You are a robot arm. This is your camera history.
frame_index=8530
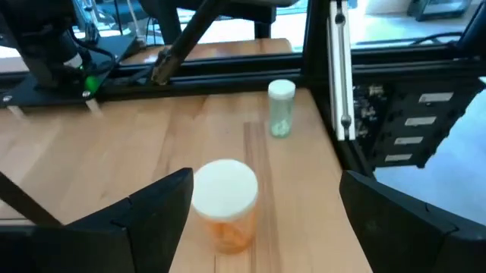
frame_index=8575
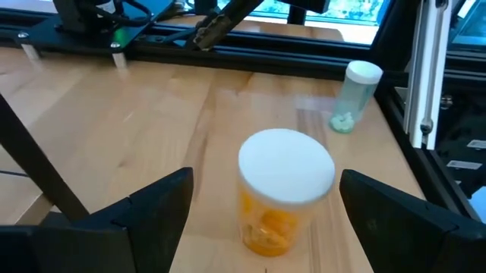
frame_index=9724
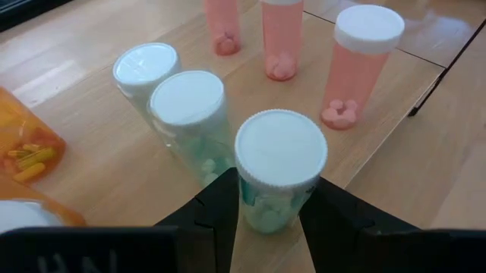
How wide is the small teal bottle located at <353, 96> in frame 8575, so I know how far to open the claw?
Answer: Close to 2.5 cm.
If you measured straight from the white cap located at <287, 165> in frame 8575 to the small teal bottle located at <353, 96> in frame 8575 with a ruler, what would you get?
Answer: The distance is about 12.5 cm.
